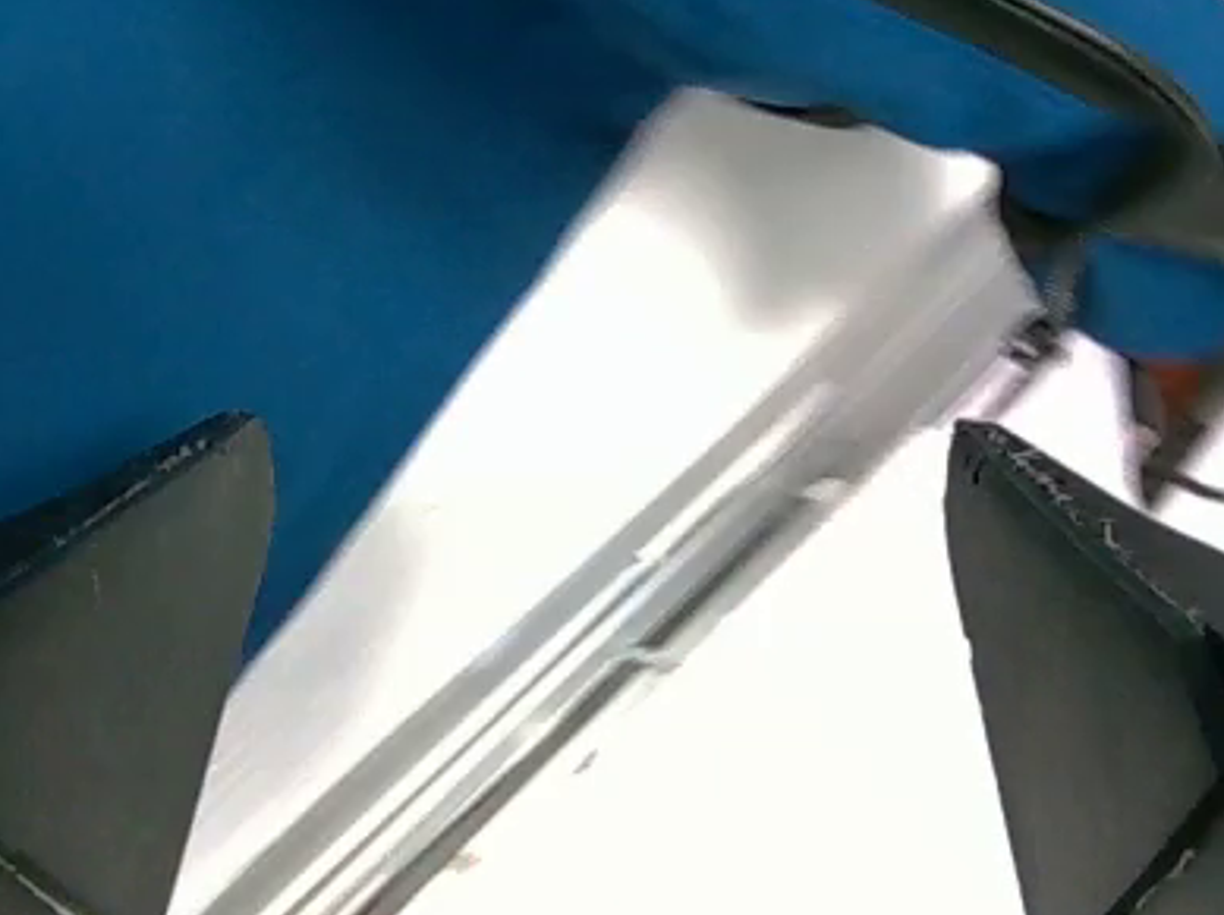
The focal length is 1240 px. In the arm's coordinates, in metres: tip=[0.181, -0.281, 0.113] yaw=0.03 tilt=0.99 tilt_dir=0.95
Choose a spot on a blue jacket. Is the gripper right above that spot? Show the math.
Blue jacket: at (143, 67)
Where the gripper would land: (273, 345)
Offset right in the image ≈ -0.021 m
Offset up in the image ≈ 0.048 m
Image right, in the arm's axes = (cos(yaw), sin(yaw)) = (cos(0.03), sin(0.03)) = (1.000, 0.030)
Image up, in the arm's axes = (-sin(yaw), cos(yaw)) = (-0.030, 1.000)
Move = offset right · image right + offset up · image up = -0.021 · (1.000, 0.030) + 0.048 · (-0.030, 1.000) = (-0.022, 0.047) m
New position = tip + move = (0.181, -0.281) + (-0.022, 0.047) = (0.159, -0.234) m
Length of the move = √((-0.022)² + 0.047²) = 0.052 m
Lined up (within 0.02 m)? 0.052 ≥ 0.02, so no
